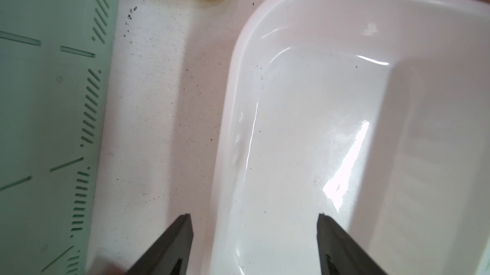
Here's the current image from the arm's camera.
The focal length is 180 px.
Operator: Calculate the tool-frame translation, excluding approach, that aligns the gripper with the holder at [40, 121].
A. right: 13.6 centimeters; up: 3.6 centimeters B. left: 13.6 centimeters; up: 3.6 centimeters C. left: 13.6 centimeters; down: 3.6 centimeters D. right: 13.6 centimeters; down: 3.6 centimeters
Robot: B.
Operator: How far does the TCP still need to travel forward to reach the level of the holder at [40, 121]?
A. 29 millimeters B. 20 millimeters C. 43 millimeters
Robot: C.
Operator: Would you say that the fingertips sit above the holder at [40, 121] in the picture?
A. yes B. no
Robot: B.
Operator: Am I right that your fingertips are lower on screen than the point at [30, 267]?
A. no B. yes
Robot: A.
